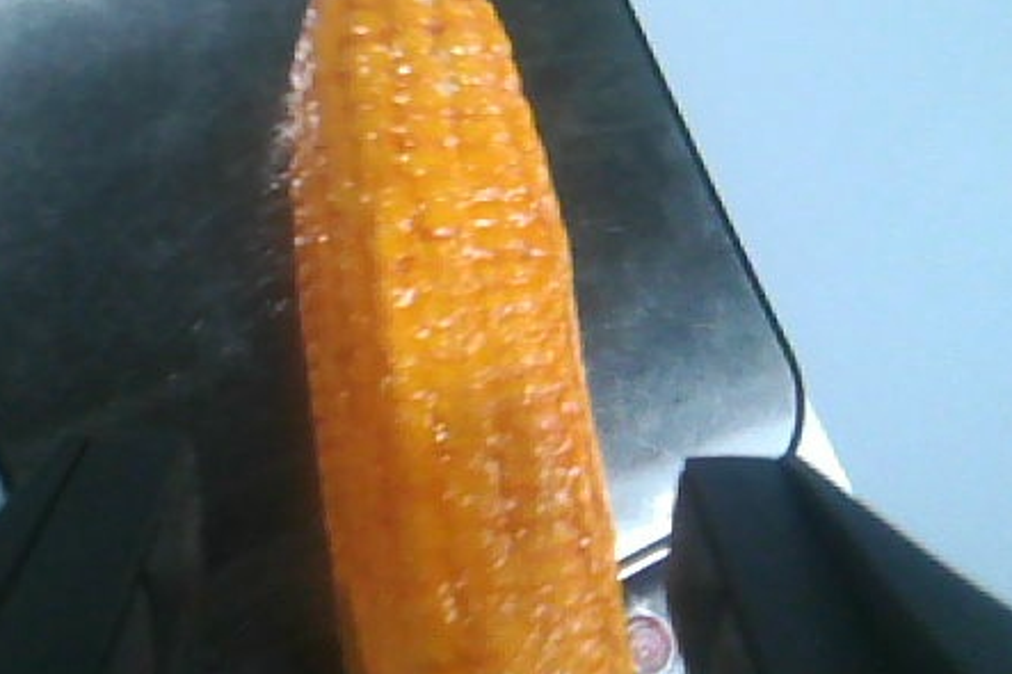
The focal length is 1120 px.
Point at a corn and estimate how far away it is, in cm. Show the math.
Position in the image: (487, 663)
Opposite edges: (312, 400), (581, 362)
Apparent size = sqrt((581 - 312)^2 + (400 - 362)^2) = 272 px
Actual size ≈ 3.9 cm
Distance = focal length * actual size / apparent size = 1120 * 3.9 / 272 = 16.1 cm
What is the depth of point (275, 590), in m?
0.184
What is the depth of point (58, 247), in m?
0.183
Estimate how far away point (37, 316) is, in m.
0.181
